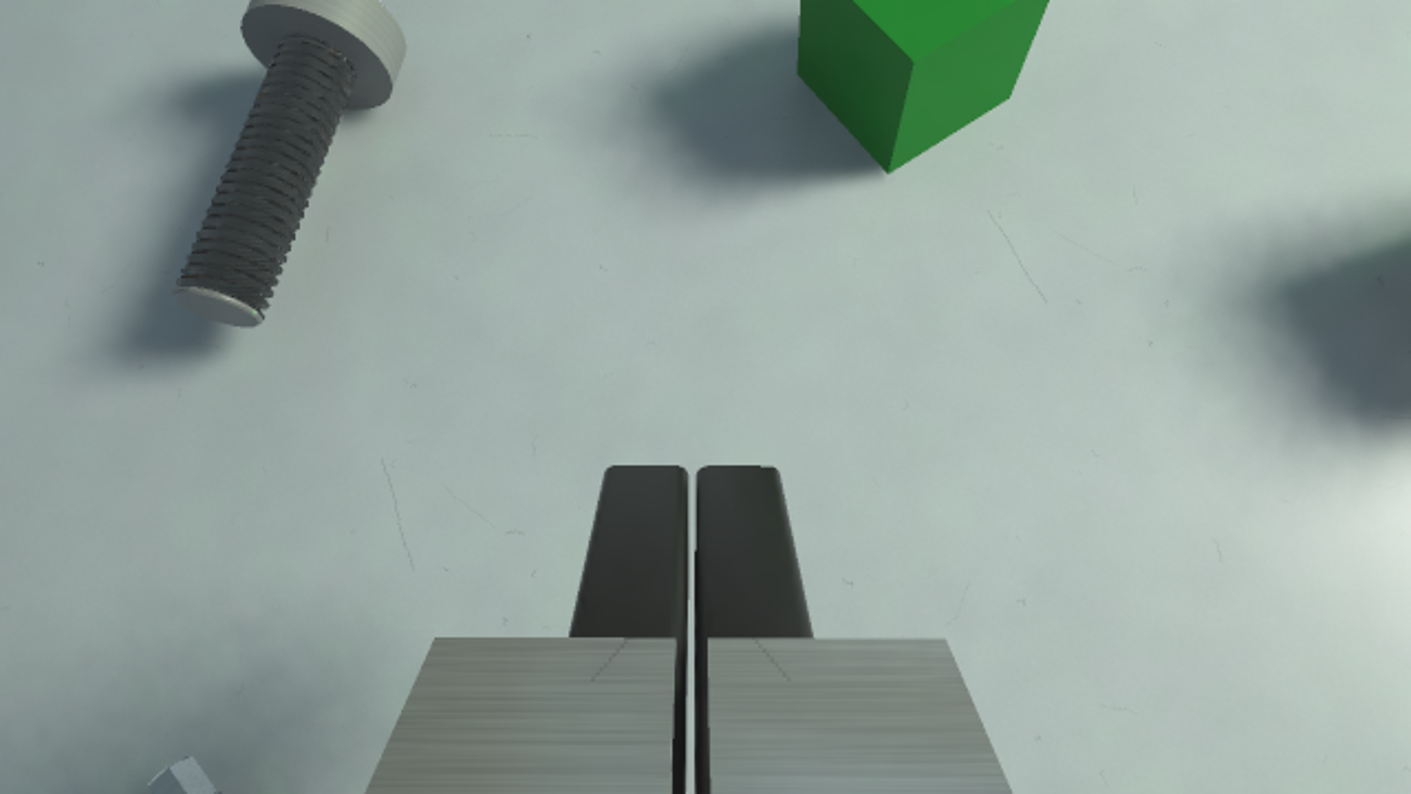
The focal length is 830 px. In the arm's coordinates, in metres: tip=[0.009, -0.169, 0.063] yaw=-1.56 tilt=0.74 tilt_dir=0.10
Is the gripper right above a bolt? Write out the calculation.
Bolt: pixel (285, 144)
Going straight down, the gripper lands at: (718, 595)
Gap right in the image ≈ -0.104 m
Gap up in the image ≈ 0.105 m
Image right, in the arm's axes = (cos(yaw), sin(yaw)) = (cos(-1.56), sin(-1.56)) = (0.011, -1.000)
Image up, in the arm's axes = (-sin(yaw), cos(yaw)) = (1.000, 0.011)
Move = gap right × image right + gap up × image up = -0.104 × (0.011, -1.000) + 0.105 × (1.000, 0.011) = (0.104, 0.105) m
New position = tip + move = (0.009, -0.169) + (0.104, 0.105) = (0.113, -0.064) m
Length of the move = √(0.104² + 0.105²) = 0.148 m
Lined up (within 0.02 m)? 0.148 ≥ 0.02, so no
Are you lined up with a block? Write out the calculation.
Block: pixel (913, 65)
Going straight down, the gripper lands at: (718, 595)
Gap right in the image ≈ 0.045 m
Gap up in the image ≈ 0.108 m
Image right, in the arm's axes = (cos(yaw), sin(yaw)) = (cos(-1.56), sin(-1.56)) = (0.011, -1.000)
Image up, in the arm's axes = (-sin(yaw), cos(yaw)) = (1.000, 0.011)
Move = gap right × image right + gap up × image up = 0.045 × (0.011, -1.000) + 0.108 × (1.000, 0.011) = (0.108, -0.044) m
New position = tip + move = (0.009, -0.169) + (0.108, -0.044) = (0.117, -0.213) m
Length of the move = √(0.108² + (-0.044)²) = 0.117 m
Lined up (within 0.02 m)? 0.117 ≥ 0.02, so no
